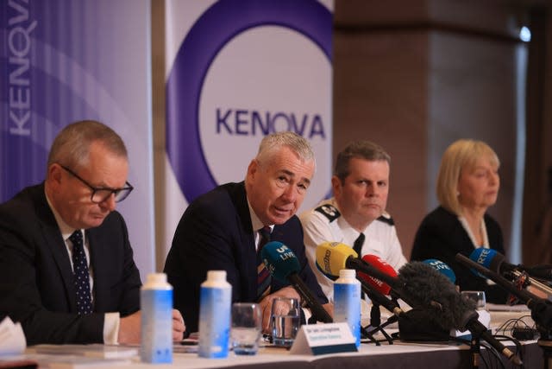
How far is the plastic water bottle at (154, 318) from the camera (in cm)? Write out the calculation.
Edge pixels: (156, 273), (156, 363)
Real size across the view ≈ 22.6 cm
Size in the image = 363 − 273 = 90 px
Focal length ≈ 1770 px
Distance = focal length × real size / size in the image = 1770 × 22.6 / 90 = 444.5 cm
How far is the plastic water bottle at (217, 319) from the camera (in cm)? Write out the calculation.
Edge pixels: (217, 270), (213, 358)
Real size across the view ≈ 23.1 cm
Size in the image = √((217 − 213)² + (358 − 270)²) = 88 px
Distance = focal length × real size / size in the image = 1770 × 23.1 / 88 = 464.6 cm
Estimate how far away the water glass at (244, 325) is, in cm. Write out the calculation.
Edge pixels: (246, 303), (246, 355)
Real size across the view ≈ 14.3 cm
Size in the image = 355 − 303 = 52 px
Distance = focal length × real size / size in the image = 1770 × 14.3 / 52 = 486.8 cm
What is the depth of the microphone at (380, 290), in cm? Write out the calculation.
Edge pixels: (361, 257), (380, 321)
Real size across the view ≈ 21.3 cm
Size in the image = √((380 − 361)² + (321 − 257)²) = 67 px
Distance = focal length × real size / size in the image = 1770 × 21.3 / 67 = 562.7 cm
